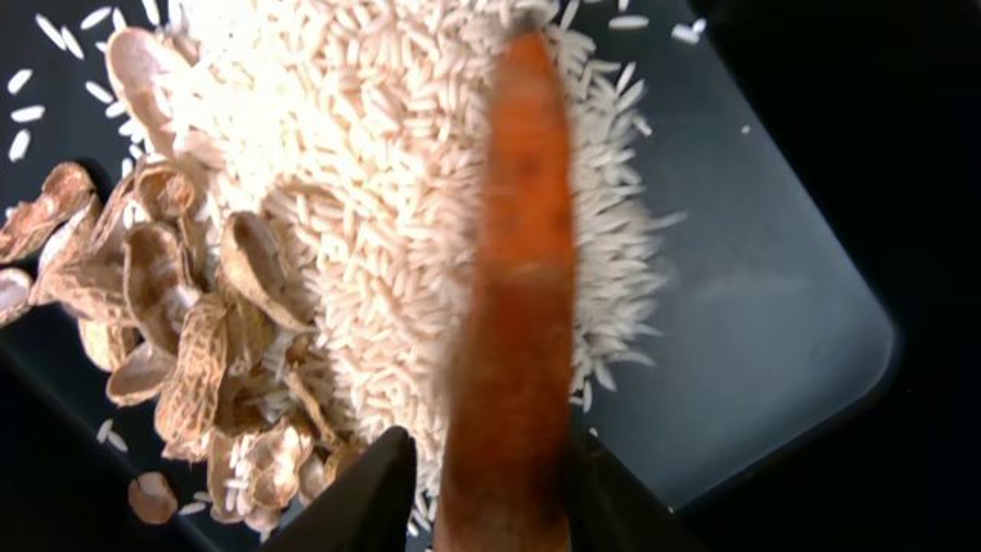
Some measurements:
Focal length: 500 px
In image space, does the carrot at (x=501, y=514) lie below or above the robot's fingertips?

below

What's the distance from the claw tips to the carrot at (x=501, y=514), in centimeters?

1.5

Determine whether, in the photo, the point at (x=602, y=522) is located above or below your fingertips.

below

